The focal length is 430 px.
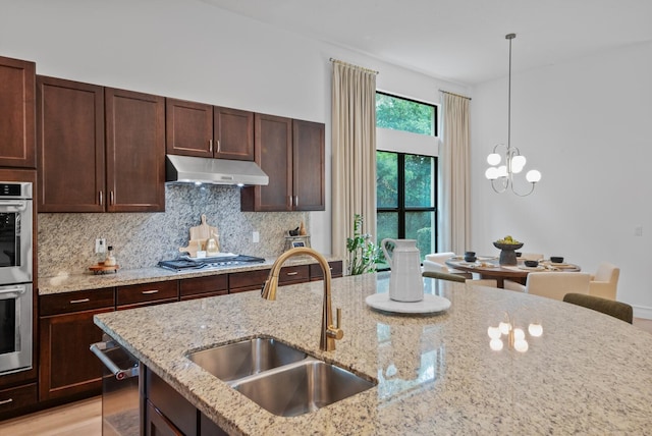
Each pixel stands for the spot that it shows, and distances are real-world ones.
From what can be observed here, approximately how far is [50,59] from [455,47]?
437 cm

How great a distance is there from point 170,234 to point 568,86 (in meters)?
5.59

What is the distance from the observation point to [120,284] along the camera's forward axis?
3100mm

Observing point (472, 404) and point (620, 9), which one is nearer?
point (472, 404)

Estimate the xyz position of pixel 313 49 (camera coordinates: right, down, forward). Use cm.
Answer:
(-15, -199, 506)

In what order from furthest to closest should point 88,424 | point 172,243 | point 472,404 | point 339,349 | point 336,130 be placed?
1. point 336,130
2. point 172,243
3. point 88,424
4. point 339,349
5. point 472,404

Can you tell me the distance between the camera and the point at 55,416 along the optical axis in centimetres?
286

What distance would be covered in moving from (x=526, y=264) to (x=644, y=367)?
326 cm

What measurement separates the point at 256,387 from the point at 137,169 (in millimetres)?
2670

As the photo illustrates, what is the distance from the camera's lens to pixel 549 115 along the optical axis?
20.3 ft

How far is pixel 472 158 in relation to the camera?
280 inches

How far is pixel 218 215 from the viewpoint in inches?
167

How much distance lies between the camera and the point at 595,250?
19.0ft

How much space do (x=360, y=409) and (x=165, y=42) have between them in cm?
392

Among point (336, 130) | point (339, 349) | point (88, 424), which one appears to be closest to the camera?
point (339, 349)

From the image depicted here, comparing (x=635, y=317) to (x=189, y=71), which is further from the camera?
(x=635, y=317)

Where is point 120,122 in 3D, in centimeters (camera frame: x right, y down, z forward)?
(-161, -75, 336)

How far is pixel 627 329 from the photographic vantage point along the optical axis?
1675mm

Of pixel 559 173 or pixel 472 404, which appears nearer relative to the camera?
pixel 472 404

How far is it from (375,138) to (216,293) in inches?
121

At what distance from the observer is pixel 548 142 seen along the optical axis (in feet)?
20.4

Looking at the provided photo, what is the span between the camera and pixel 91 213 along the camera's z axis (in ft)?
11.2

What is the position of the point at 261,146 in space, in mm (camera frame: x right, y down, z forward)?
(-636, -706, 4219)
